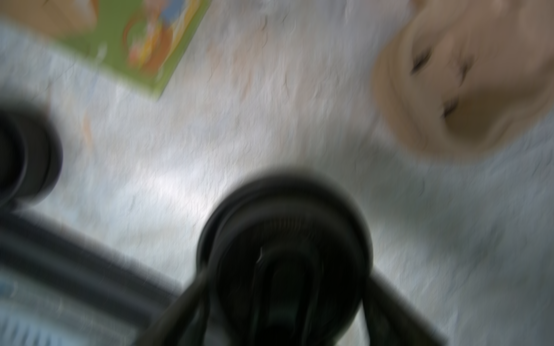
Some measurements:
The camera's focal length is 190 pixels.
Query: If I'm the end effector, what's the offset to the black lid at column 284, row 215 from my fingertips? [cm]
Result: 0.1 right / 3.4 up / 0.5 forward
